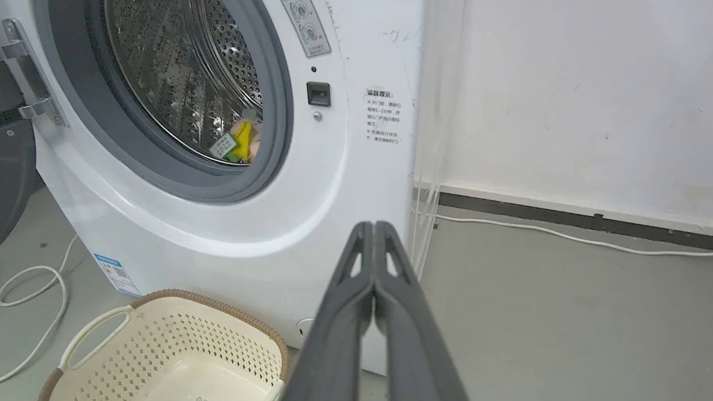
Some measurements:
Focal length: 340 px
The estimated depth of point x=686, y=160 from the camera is 69.6 centimeters.
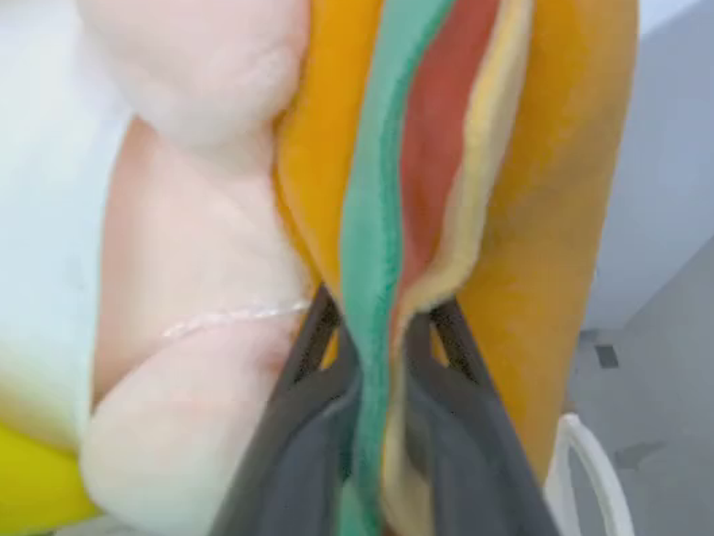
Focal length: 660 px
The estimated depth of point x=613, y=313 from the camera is 48.8 centimeters.
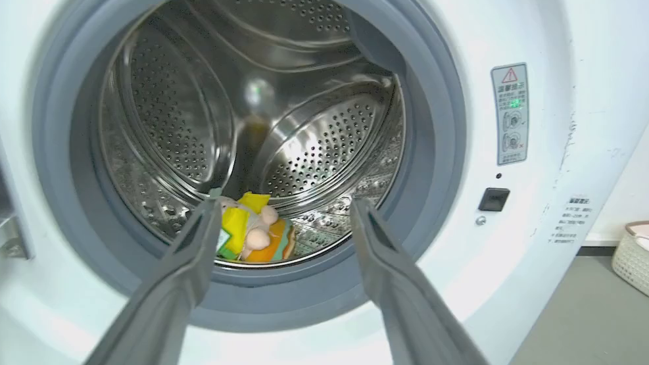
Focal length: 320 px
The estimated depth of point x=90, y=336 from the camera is 29.4 centimeters.
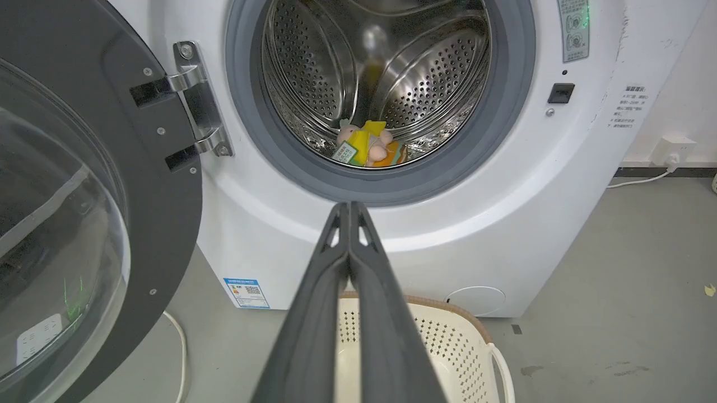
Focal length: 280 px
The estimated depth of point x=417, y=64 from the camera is 64.5 centimeters.
